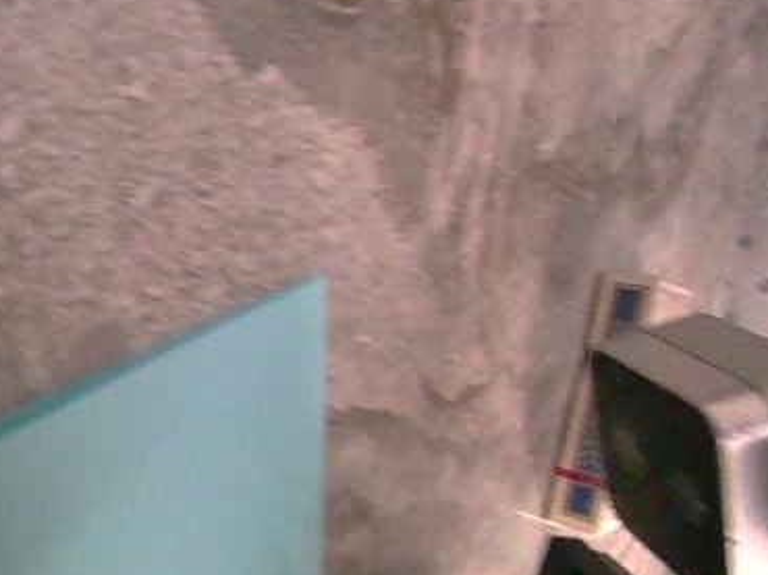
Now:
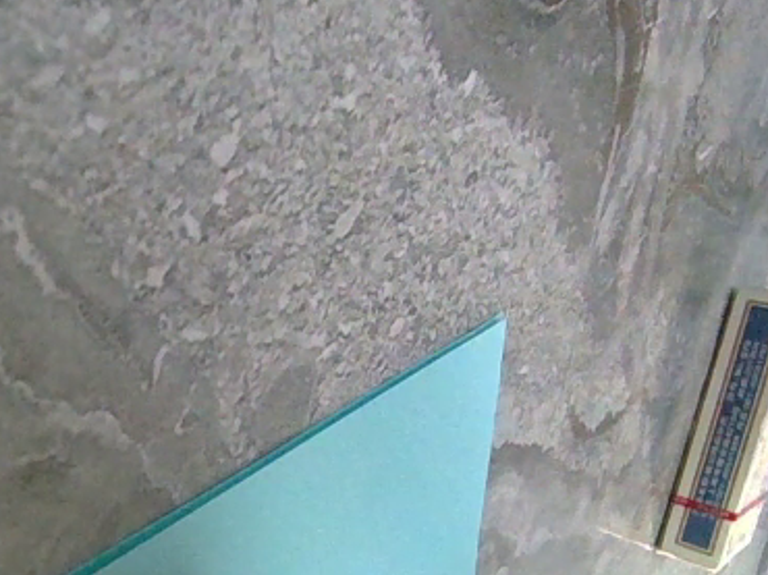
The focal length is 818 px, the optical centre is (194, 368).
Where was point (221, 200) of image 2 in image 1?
[7, 173]
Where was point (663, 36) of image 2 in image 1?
[483, 36]
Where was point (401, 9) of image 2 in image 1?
[183, 9]
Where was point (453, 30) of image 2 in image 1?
[243, 28]
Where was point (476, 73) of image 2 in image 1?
[274, 67]
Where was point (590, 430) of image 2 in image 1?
[449, 400]
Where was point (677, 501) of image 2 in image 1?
[560, 473]
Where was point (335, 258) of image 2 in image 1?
[136, 228]
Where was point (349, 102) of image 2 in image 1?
[137, 90]
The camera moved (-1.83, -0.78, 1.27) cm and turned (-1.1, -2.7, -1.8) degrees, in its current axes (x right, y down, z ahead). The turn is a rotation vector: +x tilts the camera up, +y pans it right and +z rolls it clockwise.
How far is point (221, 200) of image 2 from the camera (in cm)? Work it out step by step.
Match in image 1: (7, 173)
Lens distortion: small
With the camera's turn undone = (7, 173) rotated by (1.1, 2.7, 1.8) degrees = (53, 153)
Shift in x = 53 - 221 = -168 px
Pixels from centre = 53 - 194 = -141 px
Depth = (focal length * move right - pixels from centre * move ahead) / shift = (818 * (-1.83) - (-141) * 1.27) / (-168) = (-1496.94 - (-179.07)) / (-168) = -1317.87 / (-168) = 7.8 cm
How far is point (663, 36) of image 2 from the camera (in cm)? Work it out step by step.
Match in image 1: (483, 36)
Lens distortion: small
With the camera's turn undone = (483, 36) rotated by (1.1, 2.7, 1.8) degrees = (541, 21)
Shift in x = 541 - 663 = -122 px
Pixels from centre = 541 - 194 = 347 px
Depth = (focal length * move right - pixels from centre * move ahead) / shift = (818 * (-1.83) - 347 * 1.27) / (-122) = (-1496.94 - 440.69) / (-122) = -1937.63 / (-122) = 15.9 cm
